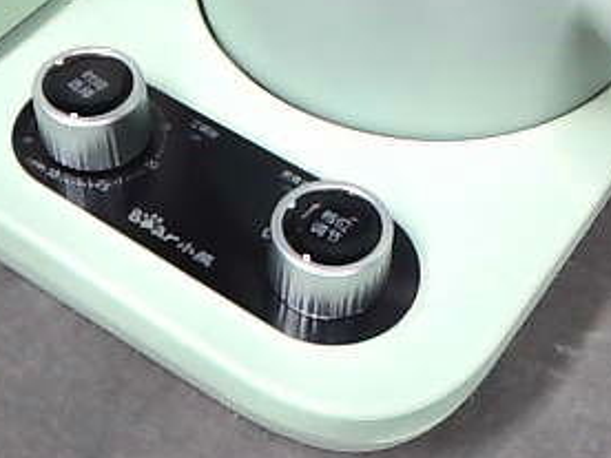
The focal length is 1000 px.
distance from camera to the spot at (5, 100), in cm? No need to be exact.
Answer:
About 31 cm from the camera.
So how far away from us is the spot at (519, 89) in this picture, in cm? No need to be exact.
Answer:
Somewhere near 30 cm.
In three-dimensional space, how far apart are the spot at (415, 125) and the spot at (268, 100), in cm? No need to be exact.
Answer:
About 5 cm apart.
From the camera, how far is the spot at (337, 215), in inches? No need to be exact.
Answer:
Roughly 11 in from the viewpoint.
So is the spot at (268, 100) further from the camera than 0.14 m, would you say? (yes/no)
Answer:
Yes.
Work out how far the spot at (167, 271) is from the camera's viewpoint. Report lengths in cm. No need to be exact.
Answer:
Approximately 28 cm.
